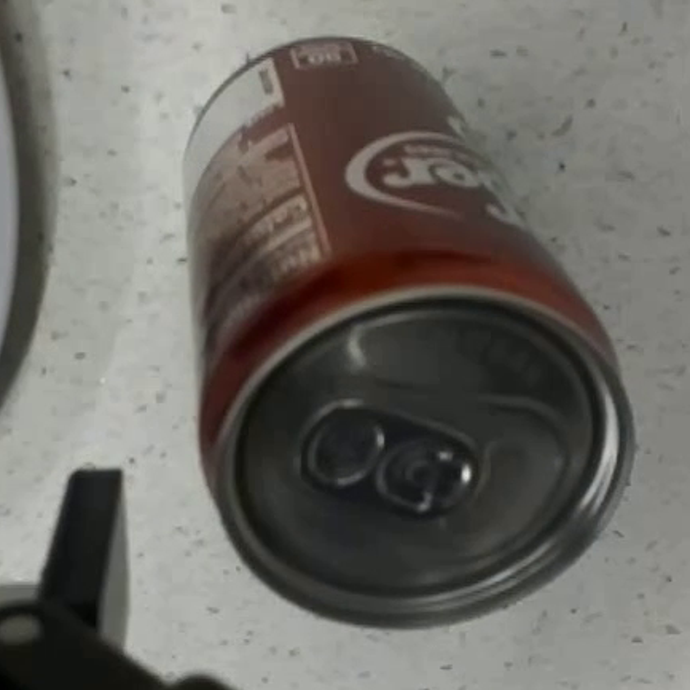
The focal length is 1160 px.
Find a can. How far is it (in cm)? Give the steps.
Location: (392, 341)
Opposite edges: (199, 454), (531, 232)
Size in pixels = sqrt((531 - 199)^2 + (454 - 232)^2) = 399 px
Real size ≈ 5.2 cm
Depth = focal length * real size / size in pixels = 1160 * 5.2 / 399 = 15.1 cm
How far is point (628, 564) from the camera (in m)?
0.301
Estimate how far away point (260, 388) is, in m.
0.143
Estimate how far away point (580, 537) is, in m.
0.156
